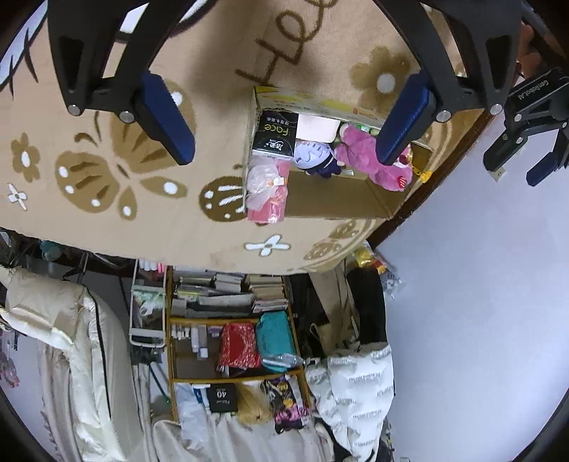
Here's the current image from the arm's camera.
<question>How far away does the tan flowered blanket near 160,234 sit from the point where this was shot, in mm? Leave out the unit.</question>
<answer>441</answer>
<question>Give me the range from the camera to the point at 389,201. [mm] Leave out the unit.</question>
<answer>345</answer>
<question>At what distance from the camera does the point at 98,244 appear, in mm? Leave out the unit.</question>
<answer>425</answer>
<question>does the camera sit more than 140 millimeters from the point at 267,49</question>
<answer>Yep</answer>
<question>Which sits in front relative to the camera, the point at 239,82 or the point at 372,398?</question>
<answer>point at 239,82</answer>
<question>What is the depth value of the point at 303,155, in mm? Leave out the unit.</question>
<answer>294</answer>
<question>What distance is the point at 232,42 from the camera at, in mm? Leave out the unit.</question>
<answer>196</answer>
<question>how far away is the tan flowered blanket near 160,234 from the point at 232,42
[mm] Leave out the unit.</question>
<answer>411</answer>
